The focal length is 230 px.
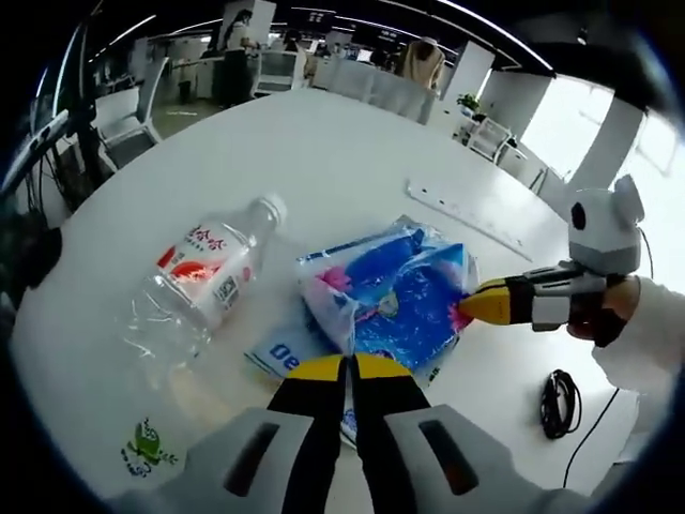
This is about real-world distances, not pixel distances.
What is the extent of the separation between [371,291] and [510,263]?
0.928 feet

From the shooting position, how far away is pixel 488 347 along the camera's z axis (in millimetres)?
188

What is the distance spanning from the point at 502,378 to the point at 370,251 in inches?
7.53

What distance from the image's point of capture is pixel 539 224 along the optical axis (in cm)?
49.8

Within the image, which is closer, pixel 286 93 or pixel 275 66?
pixel 286 93

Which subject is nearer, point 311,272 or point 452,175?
point 311,272

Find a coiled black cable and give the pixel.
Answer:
[557, 402]

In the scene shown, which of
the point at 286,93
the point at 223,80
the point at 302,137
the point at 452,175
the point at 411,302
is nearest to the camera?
the point at 411,302

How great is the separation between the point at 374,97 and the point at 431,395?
994 mm

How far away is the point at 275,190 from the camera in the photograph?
0.250 meters

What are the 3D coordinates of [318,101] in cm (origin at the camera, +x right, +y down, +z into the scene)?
(-9.6, -47.6, 58.5)

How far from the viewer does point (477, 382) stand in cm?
16.0

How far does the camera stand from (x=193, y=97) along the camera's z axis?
95.16 inches

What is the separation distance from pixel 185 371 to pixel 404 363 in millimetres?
152

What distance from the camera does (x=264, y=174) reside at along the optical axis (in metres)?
0.266

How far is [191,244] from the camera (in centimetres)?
11.3

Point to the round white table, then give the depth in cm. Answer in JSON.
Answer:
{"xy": [321, 161], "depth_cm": 32.1}

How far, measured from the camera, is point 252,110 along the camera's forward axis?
42.0cm

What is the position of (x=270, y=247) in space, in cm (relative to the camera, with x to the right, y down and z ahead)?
(-7.2, -0.6, 19.7)
